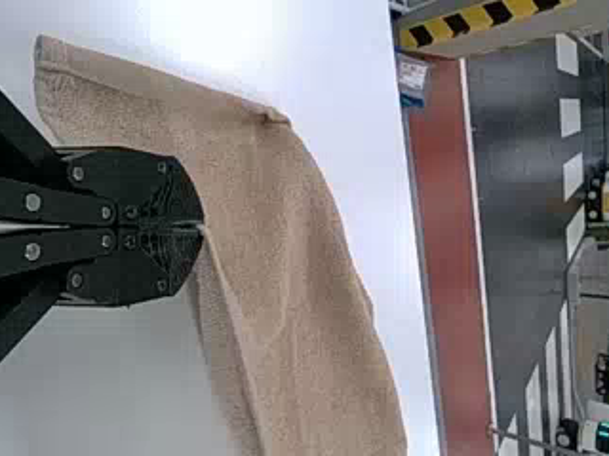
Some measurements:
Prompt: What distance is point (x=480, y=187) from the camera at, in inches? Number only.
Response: 118.2

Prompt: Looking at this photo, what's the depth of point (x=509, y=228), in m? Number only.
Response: 3.570

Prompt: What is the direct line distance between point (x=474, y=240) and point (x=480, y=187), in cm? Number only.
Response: 42.2

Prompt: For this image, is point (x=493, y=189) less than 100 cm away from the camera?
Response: No

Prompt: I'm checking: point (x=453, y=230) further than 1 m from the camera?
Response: Yes

